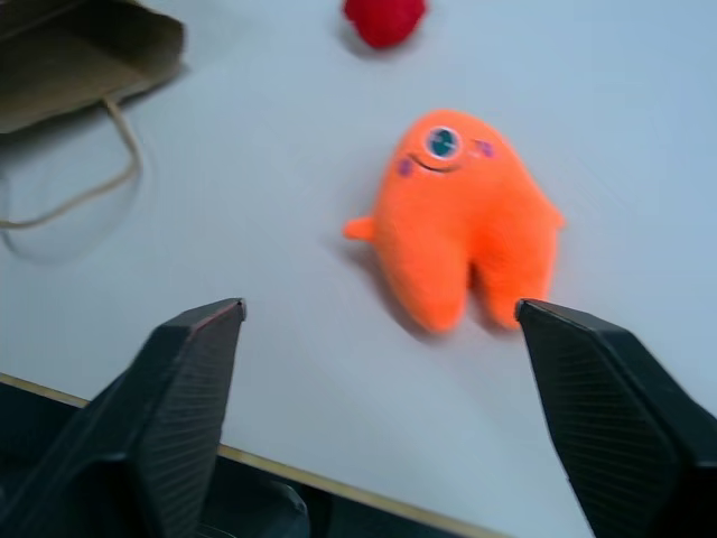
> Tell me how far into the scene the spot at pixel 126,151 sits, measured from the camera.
Depth: 0.286 m.
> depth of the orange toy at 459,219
The depth is 0.199 m.
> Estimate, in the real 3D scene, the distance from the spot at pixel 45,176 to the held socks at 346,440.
I can't tell, because I don't see any held socks.
